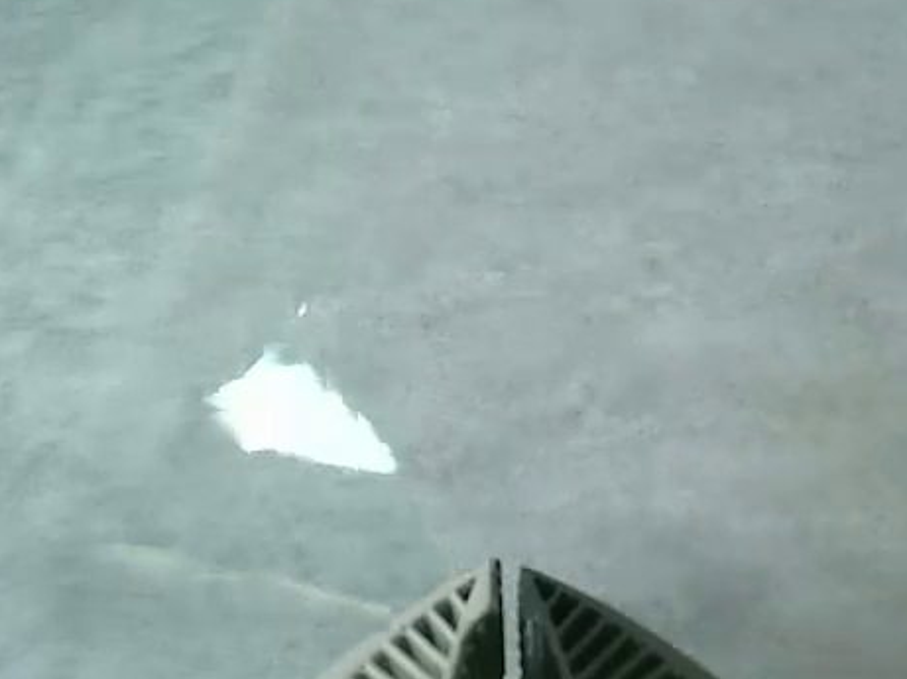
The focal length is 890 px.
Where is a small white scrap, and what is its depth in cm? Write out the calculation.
Pixel: (300, 416)
Edges: (282, 454), (339, 392)
Size in pixels = sqrt((339 - 282)**2 + (454 - 392)**2) = 84 px
Actual size ~ 2.0 cm
Depth = focal length * actual size / size in pixels = 890 * 2.0 / 84 = 21.2 cm
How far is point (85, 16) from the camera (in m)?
0.271
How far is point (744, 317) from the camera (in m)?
0.214
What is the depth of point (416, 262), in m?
0.226
